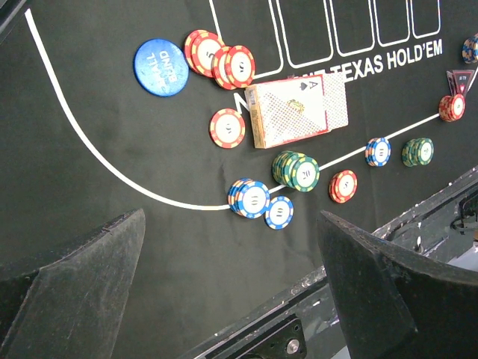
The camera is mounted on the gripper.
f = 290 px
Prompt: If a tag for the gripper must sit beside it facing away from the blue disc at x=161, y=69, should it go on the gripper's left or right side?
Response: right

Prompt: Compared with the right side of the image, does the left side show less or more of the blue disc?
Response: more

